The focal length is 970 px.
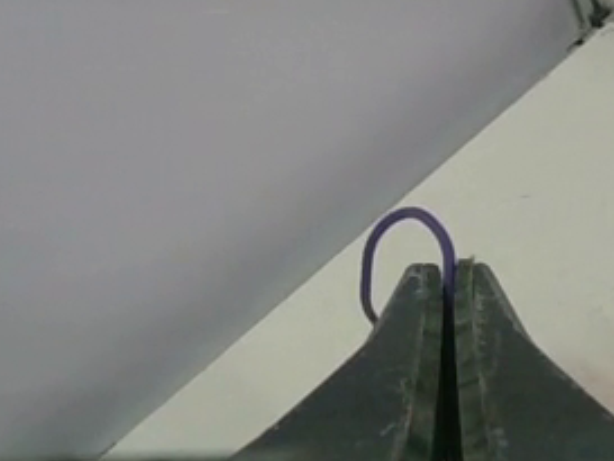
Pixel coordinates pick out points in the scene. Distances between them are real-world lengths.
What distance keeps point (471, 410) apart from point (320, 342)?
30.29 inches

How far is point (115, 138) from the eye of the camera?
81.5 centimetres

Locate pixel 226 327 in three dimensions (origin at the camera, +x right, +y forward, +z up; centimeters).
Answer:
(-7.2, 96.2, -9.1)

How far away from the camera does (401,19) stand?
888 mm

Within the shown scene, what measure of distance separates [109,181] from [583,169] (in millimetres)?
405

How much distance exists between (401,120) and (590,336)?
31.6cm

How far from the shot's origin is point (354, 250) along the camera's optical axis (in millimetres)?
908

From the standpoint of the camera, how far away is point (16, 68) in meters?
0.75

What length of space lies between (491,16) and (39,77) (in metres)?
0.43

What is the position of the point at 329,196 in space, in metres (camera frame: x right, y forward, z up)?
(0.026, 0.947, 0.034)

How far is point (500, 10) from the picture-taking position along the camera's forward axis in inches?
37.04

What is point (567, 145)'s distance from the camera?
864 mm

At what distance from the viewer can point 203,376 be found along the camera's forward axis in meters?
0.90

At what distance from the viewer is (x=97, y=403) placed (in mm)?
937

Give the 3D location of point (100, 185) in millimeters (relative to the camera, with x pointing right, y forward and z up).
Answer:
(-164, 828, 38)

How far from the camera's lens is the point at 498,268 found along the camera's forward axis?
0.81 metres
